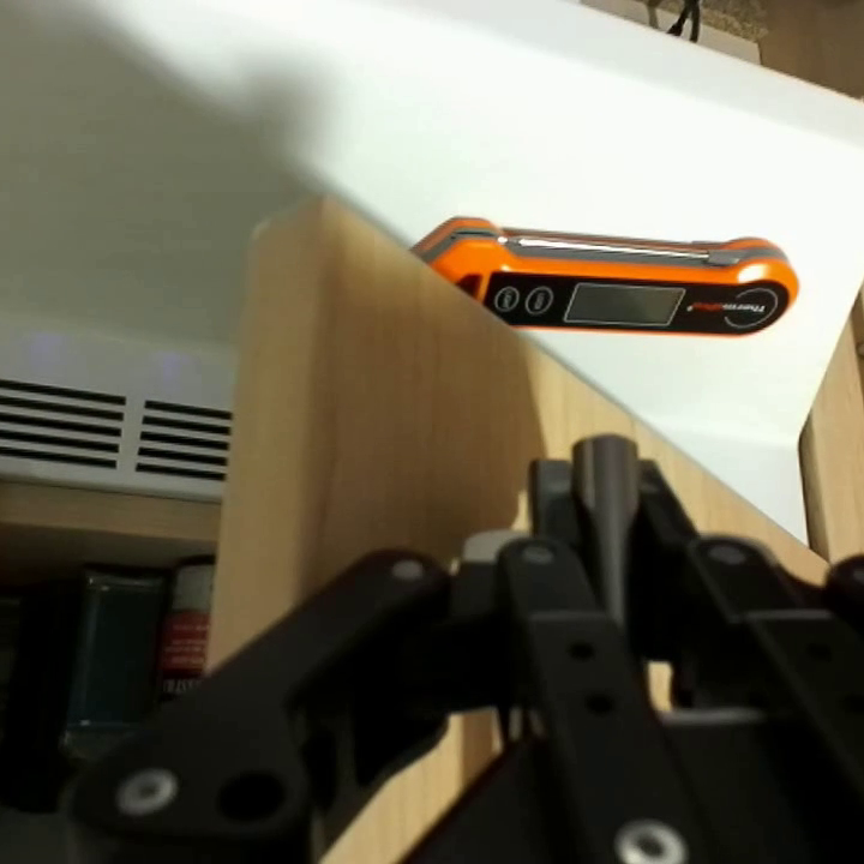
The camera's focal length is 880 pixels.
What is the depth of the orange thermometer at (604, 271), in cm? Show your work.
True span ≈ 3.7 cm
Endpoints: (601, 330), (607, 237)
Apparent span = √((607 − 601)² + (330 − 237)²) = 93 px
Depth = focal length × true span / apparent span = 880 × 3.7 / 93 = 35.0 cm
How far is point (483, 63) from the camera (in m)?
0.290
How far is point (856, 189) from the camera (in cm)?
34.7
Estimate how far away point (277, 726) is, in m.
0.092
